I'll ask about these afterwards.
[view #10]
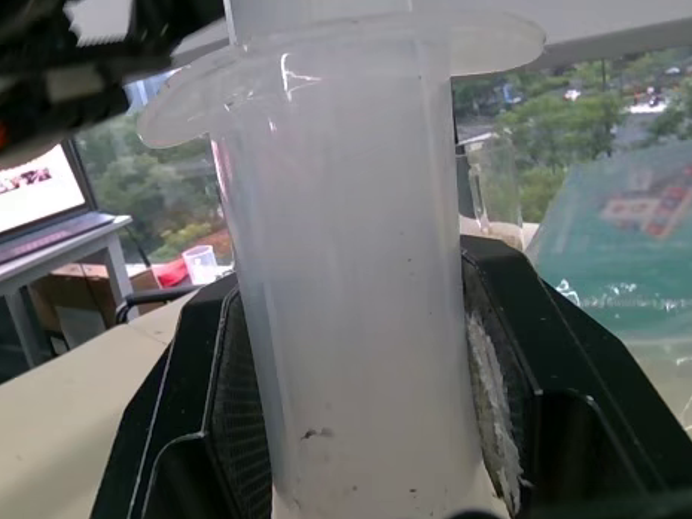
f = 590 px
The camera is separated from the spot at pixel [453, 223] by 8.3 cm.
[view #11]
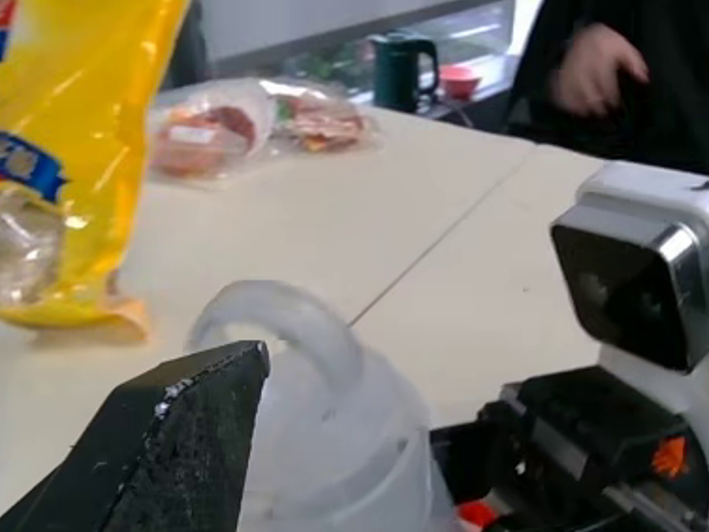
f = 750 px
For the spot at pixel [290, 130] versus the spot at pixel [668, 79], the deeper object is the spot at pixel [668, 79].
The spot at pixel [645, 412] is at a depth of 18.2 cm.
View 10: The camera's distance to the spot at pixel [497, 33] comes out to 7.7 cm.
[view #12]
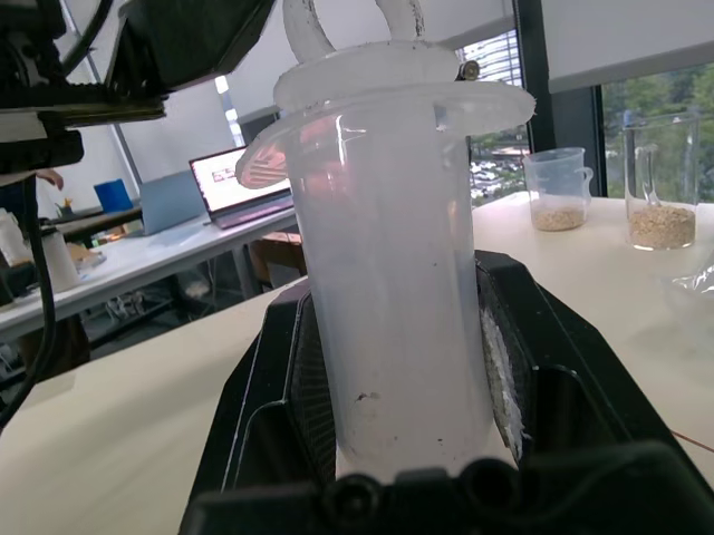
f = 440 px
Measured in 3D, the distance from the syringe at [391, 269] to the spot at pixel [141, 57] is 11.6 cm.
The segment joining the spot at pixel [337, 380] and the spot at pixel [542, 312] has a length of 3.8 cm.
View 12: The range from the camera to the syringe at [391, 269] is 7.4 cm.
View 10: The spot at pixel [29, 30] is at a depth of 11.6 cm.
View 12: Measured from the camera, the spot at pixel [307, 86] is 7.5 cm away.
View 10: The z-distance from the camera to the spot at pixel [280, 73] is 7.2 cm.
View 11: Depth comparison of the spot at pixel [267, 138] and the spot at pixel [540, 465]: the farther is the spot at pixel [267, 138].
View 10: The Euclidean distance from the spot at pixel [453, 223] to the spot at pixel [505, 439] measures 2.9 cm.
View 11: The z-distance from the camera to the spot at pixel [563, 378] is 19.9 cm.
